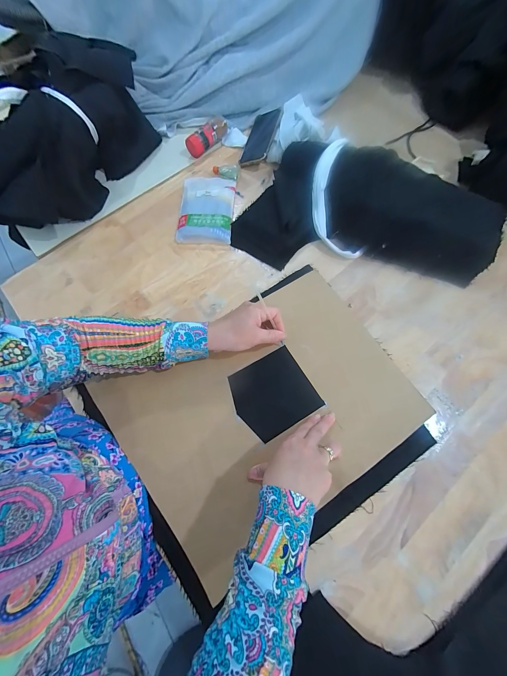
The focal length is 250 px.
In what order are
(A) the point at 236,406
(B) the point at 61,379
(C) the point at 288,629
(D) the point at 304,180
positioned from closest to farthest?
(C) the point at 288,629 → (B) the point at 61,379 → (A) the point at 236,406 → (D) the point at 304,180

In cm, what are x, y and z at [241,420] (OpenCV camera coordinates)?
(-1.9, 12.8, 38.0)

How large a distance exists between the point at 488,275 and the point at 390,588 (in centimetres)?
52.2

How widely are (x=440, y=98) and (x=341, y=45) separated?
0.265 meters

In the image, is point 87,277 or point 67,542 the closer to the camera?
point 67,542

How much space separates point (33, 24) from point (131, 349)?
2.800 ft

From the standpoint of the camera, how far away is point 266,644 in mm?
180

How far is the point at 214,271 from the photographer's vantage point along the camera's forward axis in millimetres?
494

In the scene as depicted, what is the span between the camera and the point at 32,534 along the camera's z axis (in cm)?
18.0

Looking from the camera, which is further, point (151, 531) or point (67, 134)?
point (67, 134)

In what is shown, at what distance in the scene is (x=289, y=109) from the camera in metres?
0.561

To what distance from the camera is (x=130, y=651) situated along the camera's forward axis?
784 mm

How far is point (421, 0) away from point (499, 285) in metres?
0.685

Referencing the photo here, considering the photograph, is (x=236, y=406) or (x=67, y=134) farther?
(x=67, y=134)

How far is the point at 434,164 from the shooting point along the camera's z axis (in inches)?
22.21

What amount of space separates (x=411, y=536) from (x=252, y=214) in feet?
1.954

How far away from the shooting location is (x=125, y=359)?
34.7 centimetres

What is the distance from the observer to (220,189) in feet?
1.807

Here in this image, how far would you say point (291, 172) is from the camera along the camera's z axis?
0.515 metres

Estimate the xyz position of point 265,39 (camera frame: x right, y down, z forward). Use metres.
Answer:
(0.026, -0.676, 0.588)

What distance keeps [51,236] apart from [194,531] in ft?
2.079

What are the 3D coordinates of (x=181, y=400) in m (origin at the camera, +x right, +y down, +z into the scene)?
(-0.113, 0.100, 0.388)

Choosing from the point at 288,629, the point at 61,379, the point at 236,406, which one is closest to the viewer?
the point at 288,629
